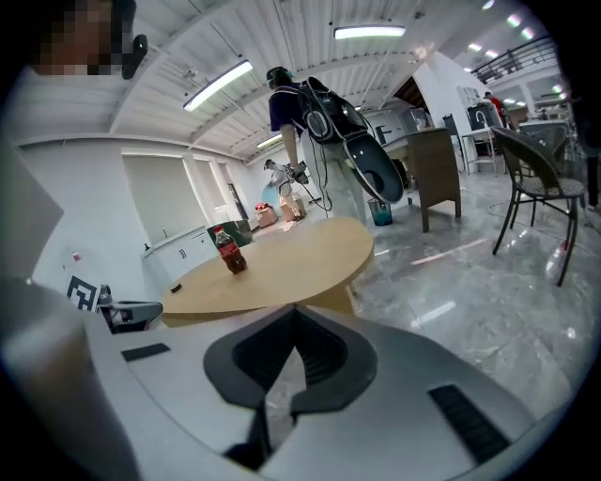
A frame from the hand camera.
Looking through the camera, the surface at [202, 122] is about 2243 millimetres away.
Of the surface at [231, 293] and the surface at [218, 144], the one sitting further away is the surface at [218, 144].
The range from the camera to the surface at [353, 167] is 636 millimetres.
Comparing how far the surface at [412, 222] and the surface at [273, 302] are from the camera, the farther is the surface at [412, 222].
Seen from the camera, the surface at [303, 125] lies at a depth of 751 millimetres.
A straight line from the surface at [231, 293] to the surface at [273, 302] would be 153 millimetres long.
